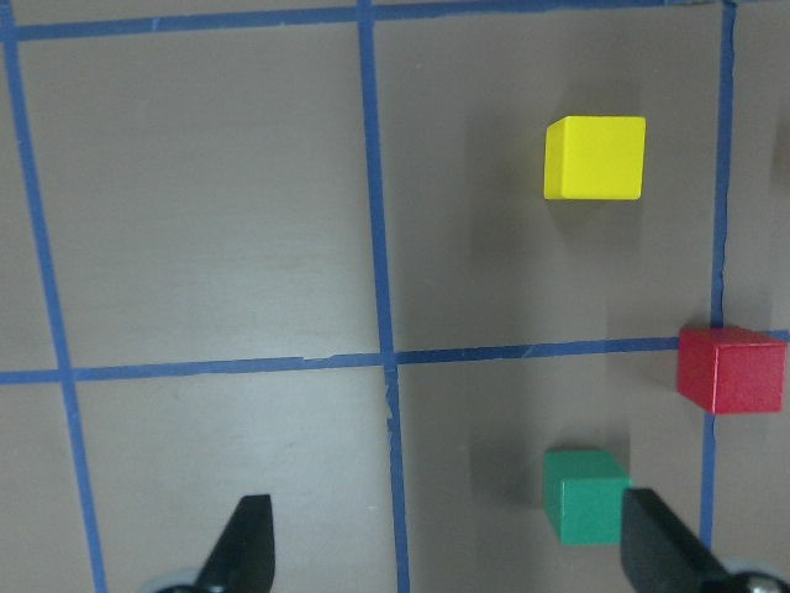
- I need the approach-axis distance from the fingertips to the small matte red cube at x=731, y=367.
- about 215 millimetres
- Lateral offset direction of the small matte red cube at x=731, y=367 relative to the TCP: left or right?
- right
